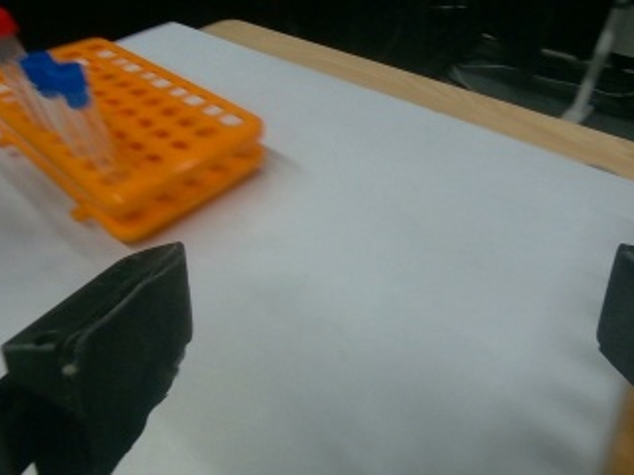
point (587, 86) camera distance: 1419 mm
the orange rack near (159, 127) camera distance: 311 mm
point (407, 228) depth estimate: 294 mm
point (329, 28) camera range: 1515 mm
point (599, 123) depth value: 1478 mm
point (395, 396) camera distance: 212 mm
